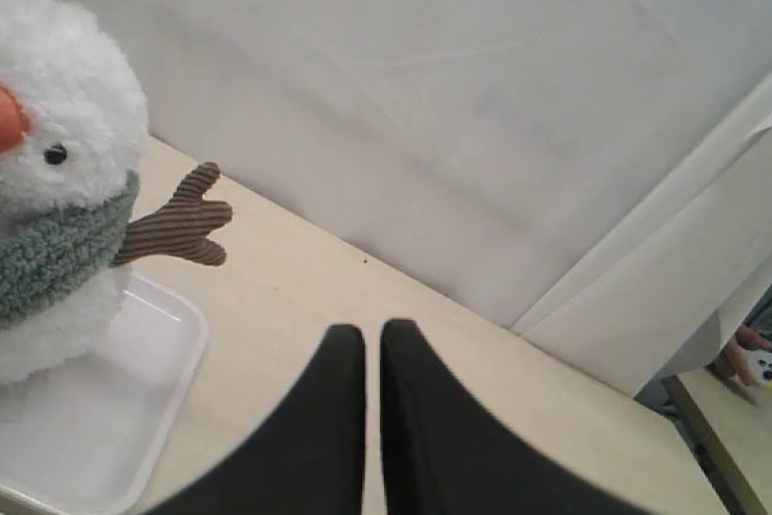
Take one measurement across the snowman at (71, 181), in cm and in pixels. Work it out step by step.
Physical size ~ 16.9 cm
Opposite edges: (71, 4), (71, 357)
Size in the image = 357 - 4 = 353 px
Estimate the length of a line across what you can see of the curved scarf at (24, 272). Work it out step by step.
Physical size ~ 3.4 cm
Opposite edges: (6, 237), (43, 308)
Size in the image = sqrt((43 - 6)**2 + (308 - 237)**2) = 80 px
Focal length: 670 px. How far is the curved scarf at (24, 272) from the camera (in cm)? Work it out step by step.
Depth = focal length * physical size / size in the image = 670 * 3.4 / 80 = 28.5 cm
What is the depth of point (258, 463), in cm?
7.1
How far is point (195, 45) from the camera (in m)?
0.669
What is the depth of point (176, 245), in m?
0.347
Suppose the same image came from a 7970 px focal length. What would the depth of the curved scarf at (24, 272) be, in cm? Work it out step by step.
Depth = focal length * physical size / size in the image = 7970 * 3.4 / 80 = 338.7 cm
